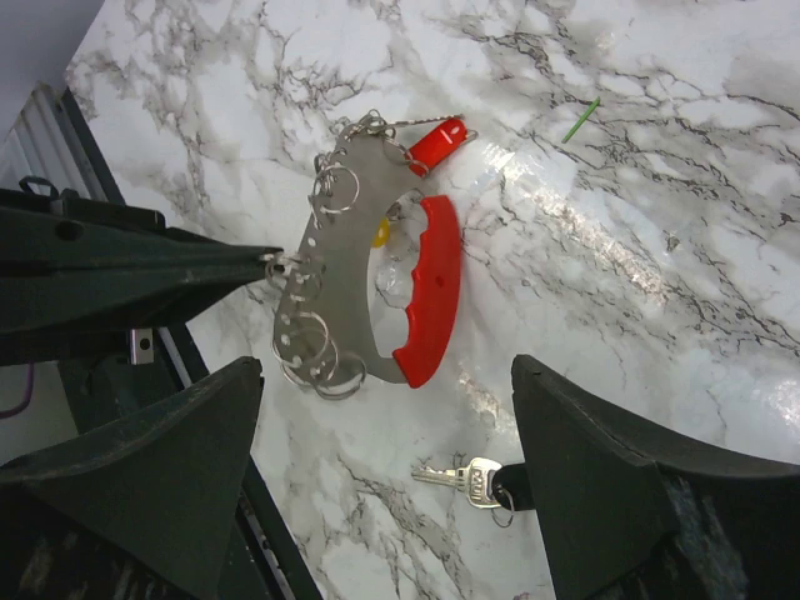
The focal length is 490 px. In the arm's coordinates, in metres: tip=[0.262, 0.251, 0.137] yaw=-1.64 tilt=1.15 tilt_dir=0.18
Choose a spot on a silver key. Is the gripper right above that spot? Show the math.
Silver key: at (470, 480)
Going straight down, the gripper lands at: (507, 384)
Gap right in the picture ≈ -0.023 m
Gap up in the picture ≈ -0.050 m
Picture right, in the arm's axes = (cos(yaw), sin(yaw)) = (cos(-1.64), sin(-1.64)) = (-0.069, -0.998)
Picture up, in the arm's axes = (-sin(yaw), cos(yaw)) = (0.998, -0.069)
Move = gap right * picture right + gap up * picture up = -0.023 * (-0.069, -0.998) + (-0.050) * (0.998, -0.069) = (-0.048, 0.026) m
Goal = tip + move = (0.262, 0.251) + (-0.048, 0.026) = (0.214, 0.277) m
Distance to move = sqrt((-0.048)^2 + 0.026^2) = 0.055 m
Lined up (within 0.02 m)? 0.055 >= 0.02, so no
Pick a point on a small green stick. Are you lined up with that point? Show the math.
Small green stick: at (595, 103)
Going straight down, the gripper lands at: (507, 384)
Gap right in the picture ≈ 0.057 m
Gap up in the picture ≈ 0.140 m
Picture right, in the arm's axes = (cos(yaw), sin(yaw)) = (cos(-1.64), sin(-1.64)) = (-0.069, -0.998)
Picture up, in the arm's axes = (-sin(yaw), cos(yaw)) = (0.998, -0.069)
Move = gap right * picture right + gap up * picture up = 0.057 * (-0.069, -0.998) + 0.140 * (0.998, -0.069) = (0.136, -0.067) m
Goal = tip + move = (0.262, 0.251) + (0.136, -0.067) = (0.398, 0.184) m
Distance to move = sqrt(0.136^2 + (-0.067)^2) = 0.152 m
Lined up (within 0.02 m)? 0.152 >= 0.02, so no
